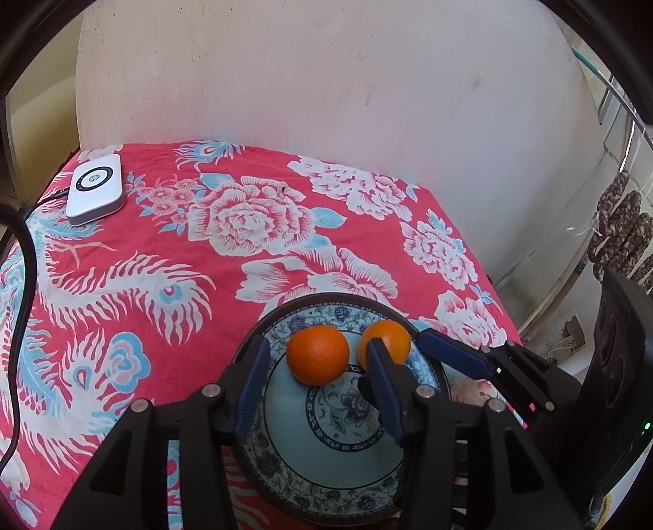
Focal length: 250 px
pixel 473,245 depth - 23 in
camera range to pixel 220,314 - 6 in
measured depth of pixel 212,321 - 6 in
